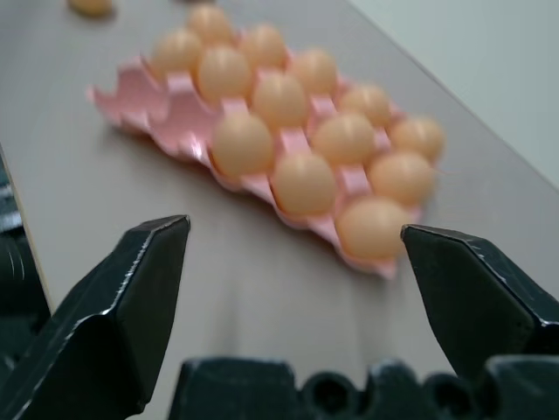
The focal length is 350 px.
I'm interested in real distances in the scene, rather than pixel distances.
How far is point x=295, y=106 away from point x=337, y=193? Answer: 6.8 cm.
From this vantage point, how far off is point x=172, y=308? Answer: 8.3 cm.
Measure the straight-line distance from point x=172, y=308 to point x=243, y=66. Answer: 20.8 cm.
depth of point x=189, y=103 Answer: 23.7 cm.
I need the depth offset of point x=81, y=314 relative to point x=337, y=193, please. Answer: -16.9 cm.
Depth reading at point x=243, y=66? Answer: 24.8 cm.
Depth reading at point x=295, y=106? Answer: 24.0 cm.
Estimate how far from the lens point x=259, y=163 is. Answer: 21.4 cm.
